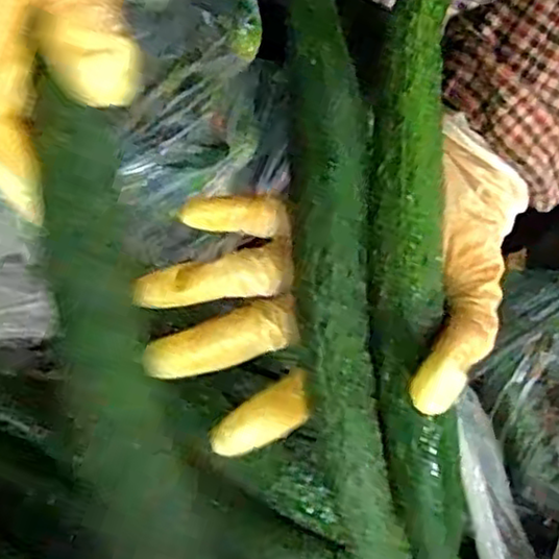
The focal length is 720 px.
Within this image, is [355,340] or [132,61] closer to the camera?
[132,61]

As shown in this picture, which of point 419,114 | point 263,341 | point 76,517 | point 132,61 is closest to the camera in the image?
point 132,61

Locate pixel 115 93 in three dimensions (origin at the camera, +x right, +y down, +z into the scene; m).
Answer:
(-0.056, -0.063, 0.243)

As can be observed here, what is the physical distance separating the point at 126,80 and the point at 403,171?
115 mm

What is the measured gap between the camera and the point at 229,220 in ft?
0.985

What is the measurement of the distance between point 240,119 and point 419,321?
0.113 m

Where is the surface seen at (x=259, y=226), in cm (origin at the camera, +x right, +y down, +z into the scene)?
(-0.8, -2.2, 30.1)

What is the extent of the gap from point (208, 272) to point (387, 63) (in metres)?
0.117

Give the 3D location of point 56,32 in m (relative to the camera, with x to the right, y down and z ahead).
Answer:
(-0.073, -0.081, 0.236)

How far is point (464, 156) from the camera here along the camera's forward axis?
313mm

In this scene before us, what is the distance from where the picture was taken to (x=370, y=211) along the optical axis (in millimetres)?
296

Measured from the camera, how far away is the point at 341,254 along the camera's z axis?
290 mm

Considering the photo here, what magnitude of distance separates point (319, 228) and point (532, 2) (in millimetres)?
138

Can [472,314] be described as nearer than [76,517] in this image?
Yes

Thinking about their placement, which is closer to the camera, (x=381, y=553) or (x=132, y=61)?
(x=132, y=61)

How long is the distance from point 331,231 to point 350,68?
67 mm

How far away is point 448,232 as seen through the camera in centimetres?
30.6

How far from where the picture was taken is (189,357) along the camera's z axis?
0.307m

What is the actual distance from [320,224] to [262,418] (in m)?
0.087

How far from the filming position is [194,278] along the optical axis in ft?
1.018

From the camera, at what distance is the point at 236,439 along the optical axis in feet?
1.009

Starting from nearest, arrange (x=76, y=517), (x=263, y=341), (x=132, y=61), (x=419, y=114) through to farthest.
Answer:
(x=132, y=61)
(x=419, y=114)
(x=263, y=341)
(x=76, y=517)

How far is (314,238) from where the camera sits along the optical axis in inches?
11.53
